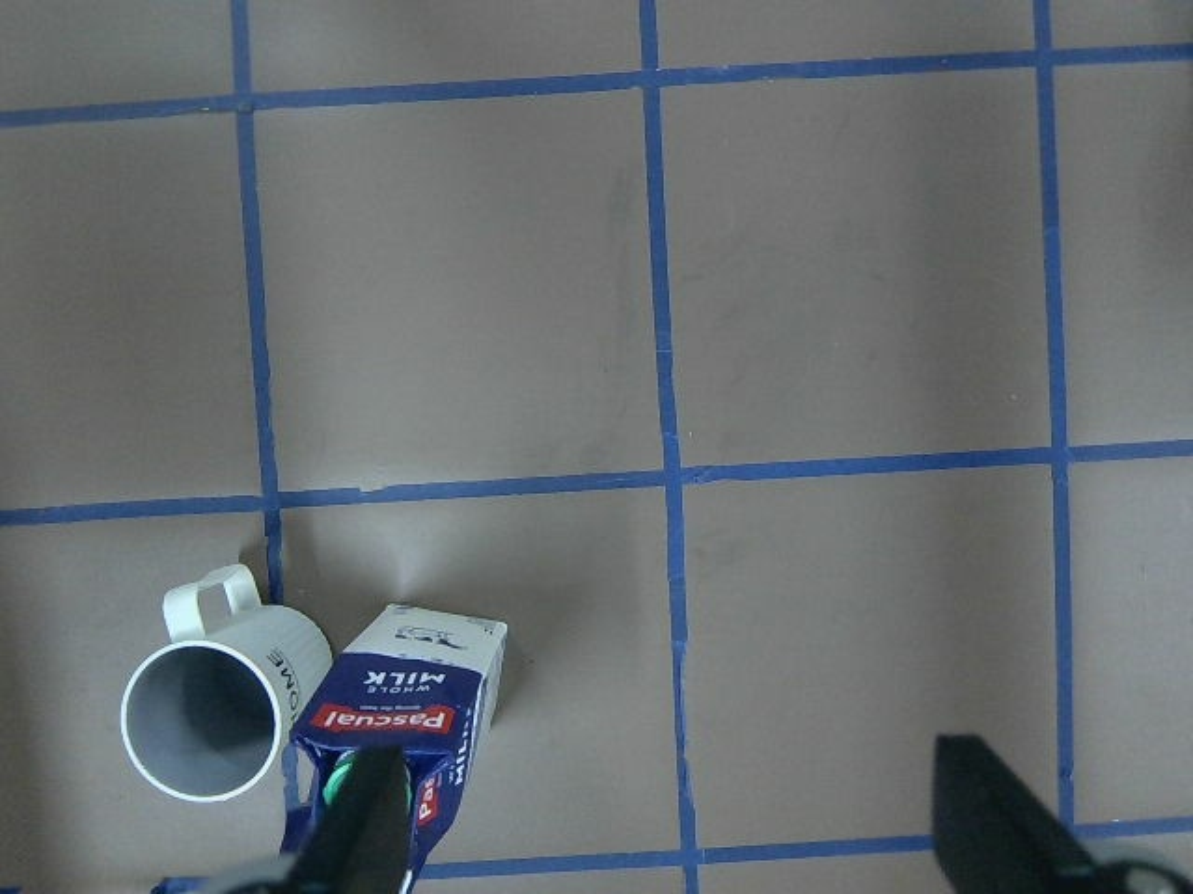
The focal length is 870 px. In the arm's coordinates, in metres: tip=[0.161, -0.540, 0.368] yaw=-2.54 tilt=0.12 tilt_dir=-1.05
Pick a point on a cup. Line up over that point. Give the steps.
Cup: at (215, 699)
Spot straight below the gripper: (617, 548)
Gap right in the picture ≈ -0.243 m
Gap up in the picture ≈ -0.082 m
Picture right, in the arm's axes = (cos(yaw), sin(yaw)) = (cos(-2.54), sin(-2.54)) = (-0.824, -0.566)
Picture up, in the arm's axes = (-sin(yaw), cos(yaw)) = (0.566, -0.824)
Move = gap right × picture right + gap up × picture up = -0.243 × (-0.824, -0.566) + (-0.082) × (0.566, -0.824) = (0.154, 0.205) m
New position = tip + move = (0.161, -0.540) + (0.154, 0.205) = (0.315, -0.335) m
Length of the move = √(0.154² + 0.205²) = 0.256 m
Lined up to begin with (within 0.02 m)? 0.256 ≥ 0.02, so no
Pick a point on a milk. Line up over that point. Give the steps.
Milk: at (401, 699)
Spot straight below the gripper: (617, 548)
Gap right in the picture ≈ -0.102 m
Gap up in the picture ≈ -0.050 m
Picture right, in the arm's axes = (cos(yaw), sin(yaw)) = (cos(-2.54), sin(-2.54)) = (-0.824, -0.566)
Picture up, in the arm's axes = (-sin(yaw), cos(yaw)) = (0.566, -0.824)
Move = gap right × picture right + gap up × picture up = -0.102 × (-0.824, -0.566) + (-0.050) × (0.566, -0.824) = (0.056, 0.099) m
New position = tip + move = (0.161, -0.540) + (0.056, 0.099) = (0.217, -0.441) m
Length of the move = √(0.056² + 0.099²) = 0.114 m
Lined up to begin with (within 0.02 m)? 0.114 ≥ 0.02, so no
